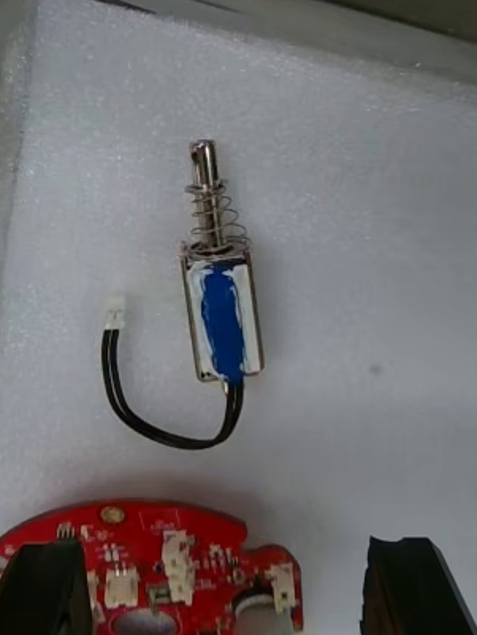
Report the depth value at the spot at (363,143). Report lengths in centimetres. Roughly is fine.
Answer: 14
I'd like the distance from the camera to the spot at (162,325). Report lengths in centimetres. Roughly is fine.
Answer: 15
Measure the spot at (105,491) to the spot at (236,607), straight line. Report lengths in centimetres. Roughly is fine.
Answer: 5
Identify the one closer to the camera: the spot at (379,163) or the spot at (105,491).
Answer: spot at (379,163)
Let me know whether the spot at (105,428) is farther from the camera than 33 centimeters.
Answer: no
